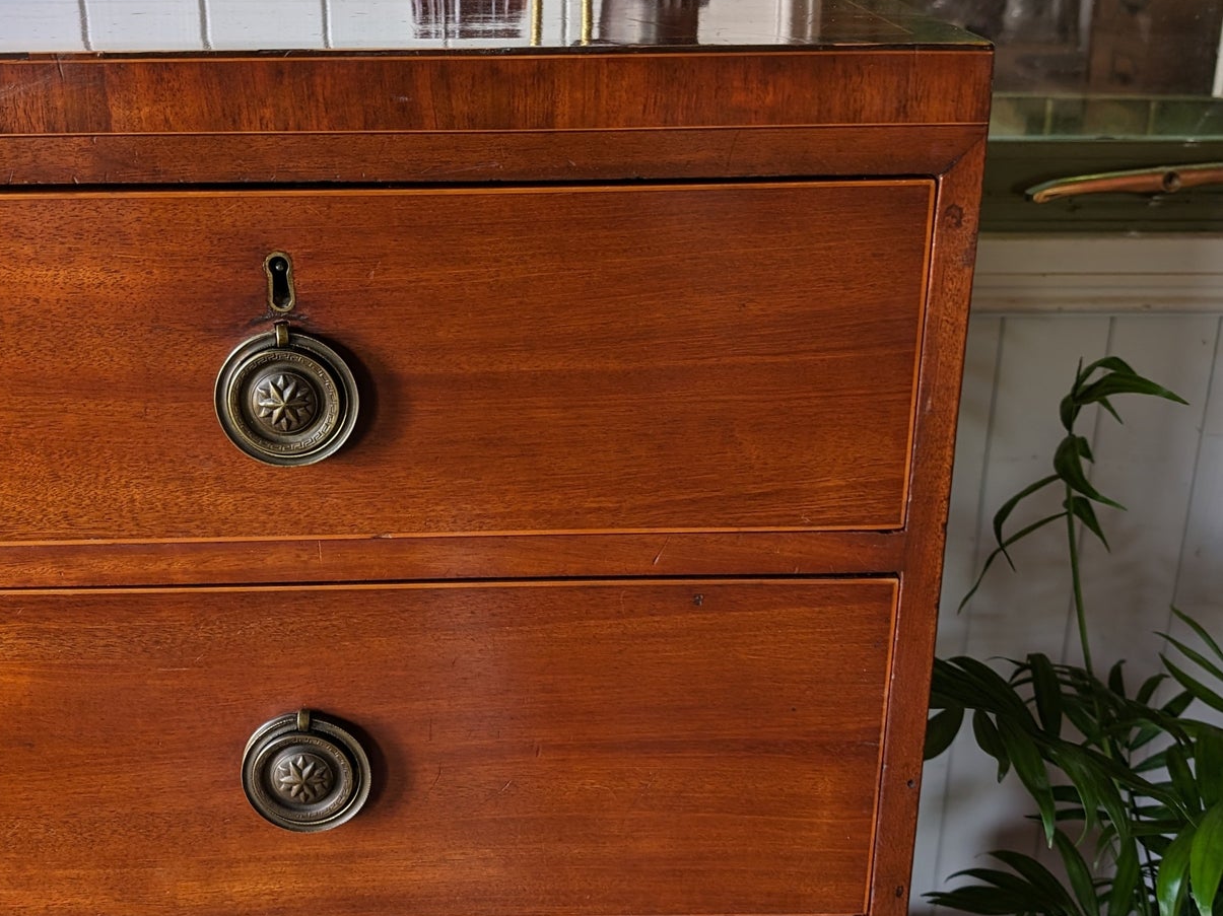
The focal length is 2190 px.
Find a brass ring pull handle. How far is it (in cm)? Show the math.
Pixel: (286, 398)
Edges: (220, 371), (352, 426)
Apparent size = √((352 − 220)² + (426 − 371)²) = 143 px
Physical size ≈ 6.6 cm
Distance from the camera = focal length × physical size / apparent size = 2190 × 6.6 / 143 = 101.1 cm
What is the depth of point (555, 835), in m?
1.10
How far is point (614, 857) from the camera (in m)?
1.11
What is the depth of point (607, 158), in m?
0.98
